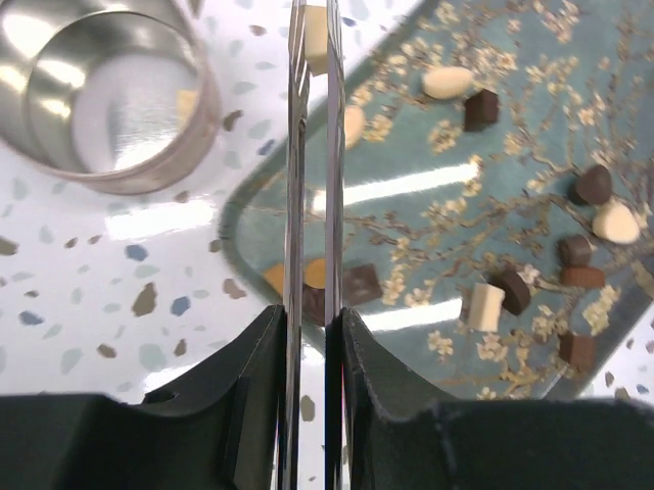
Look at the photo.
Operator: Measure point (x=637, y=102) to the round metal tin @ (x=199, y=123), straight line. Measure in inches. Format: JSON
Robot: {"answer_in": 14.4}
Operator: Measure point (x=423, y=312) to point (x=285, y=92), straight line. Measure in inches. Format: JSON
Robot: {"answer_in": 8.1}
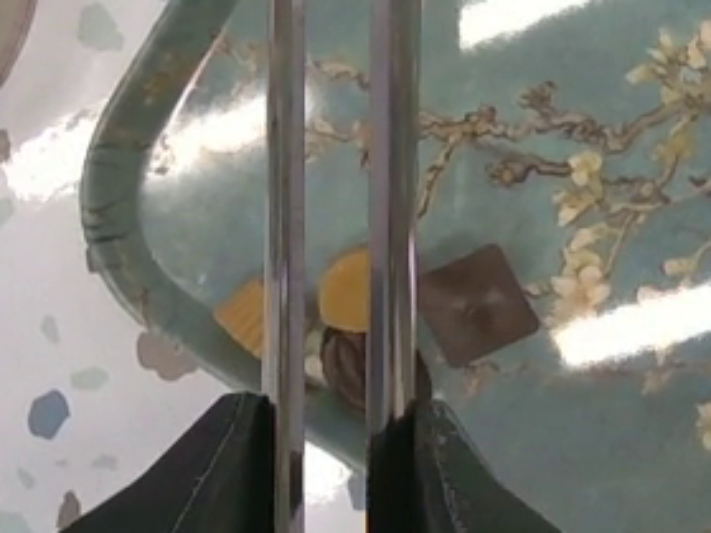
Operator: Measure point (x=438, y=374) to point (x=189, y=475), straight line. Measure in inches. Format: JSON
Robot: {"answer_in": 7.2}
Operator: Measure point (x=112, y=417) to point (x=323, y=196), straight line. Measure in inches. Format: JSON
Robot: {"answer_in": 3.7}
